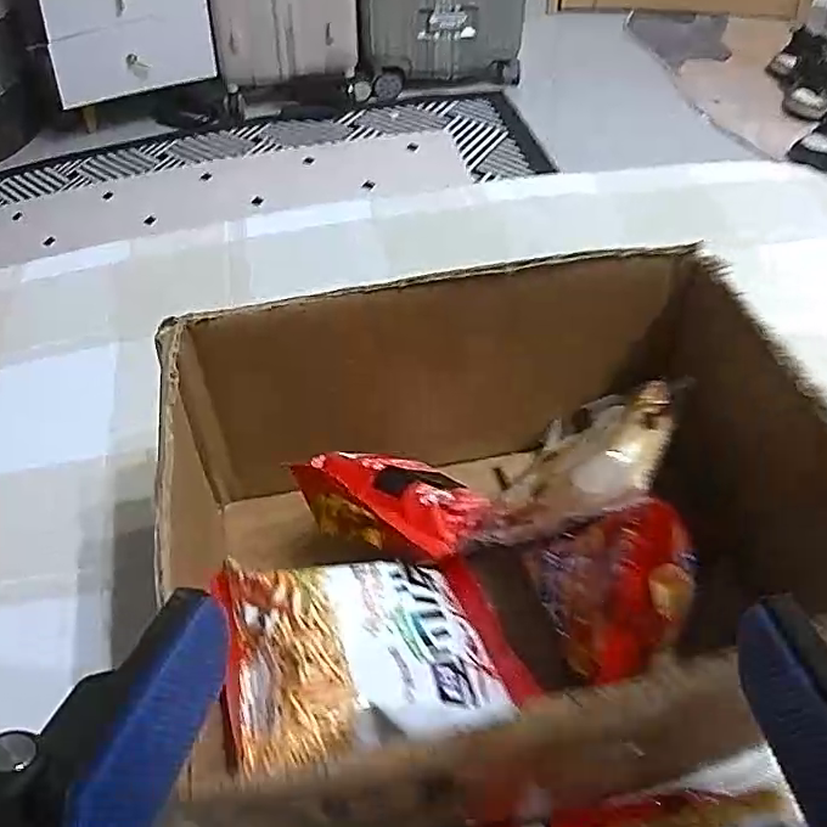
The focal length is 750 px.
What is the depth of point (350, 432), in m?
0.287
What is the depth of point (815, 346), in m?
0.388
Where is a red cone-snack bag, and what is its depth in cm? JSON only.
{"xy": [406, 508], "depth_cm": 23.7}
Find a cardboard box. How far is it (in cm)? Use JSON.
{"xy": [454, 372], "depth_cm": 27.8}
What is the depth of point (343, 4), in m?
1.343
